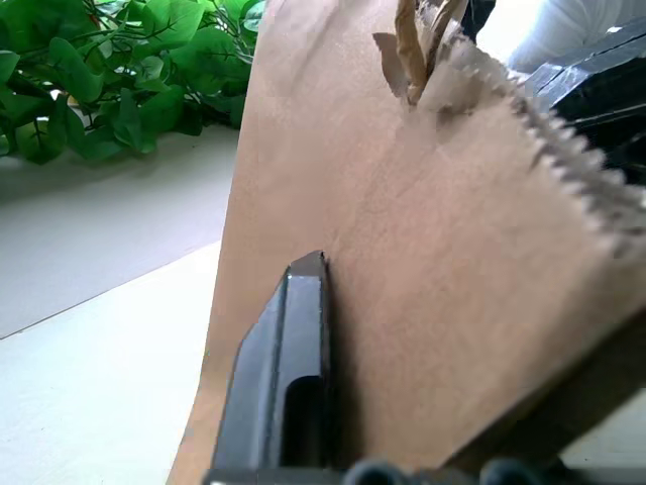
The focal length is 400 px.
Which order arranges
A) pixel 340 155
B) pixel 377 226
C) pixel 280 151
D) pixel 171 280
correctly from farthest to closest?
1. pixel 171 280
2. pixel 280 151
3. pixel 340 155
4. pixel 377 226

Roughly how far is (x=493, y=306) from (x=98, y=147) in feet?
1.085

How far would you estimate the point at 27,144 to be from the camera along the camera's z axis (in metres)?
0.306

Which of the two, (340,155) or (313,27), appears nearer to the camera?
(340,155)

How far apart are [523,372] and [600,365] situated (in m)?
0.010

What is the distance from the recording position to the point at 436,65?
7.3 cm

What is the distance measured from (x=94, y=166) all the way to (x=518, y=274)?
12.97 inches

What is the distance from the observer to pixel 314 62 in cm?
13.5

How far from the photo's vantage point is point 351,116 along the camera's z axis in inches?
4.13

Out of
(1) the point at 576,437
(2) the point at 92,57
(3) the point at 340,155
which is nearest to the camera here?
(1) the point at 576,437

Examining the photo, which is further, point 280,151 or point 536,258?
point 280,151

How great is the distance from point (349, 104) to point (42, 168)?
29.4cm

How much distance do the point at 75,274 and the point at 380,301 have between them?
20.2 cm

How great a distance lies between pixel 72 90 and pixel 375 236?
1.003ft

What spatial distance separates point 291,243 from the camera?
0.368ft

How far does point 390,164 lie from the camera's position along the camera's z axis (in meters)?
0.082

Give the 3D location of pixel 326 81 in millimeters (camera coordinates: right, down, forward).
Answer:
(1, -51, 123)

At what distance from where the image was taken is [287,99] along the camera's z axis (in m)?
0.143

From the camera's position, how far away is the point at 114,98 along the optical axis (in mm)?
316

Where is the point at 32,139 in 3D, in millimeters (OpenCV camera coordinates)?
(-227, -83, 306)

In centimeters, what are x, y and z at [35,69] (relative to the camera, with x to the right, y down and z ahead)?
(-21.6, -13.3, 29.4)

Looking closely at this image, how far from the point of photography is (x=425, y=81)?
0.253ft
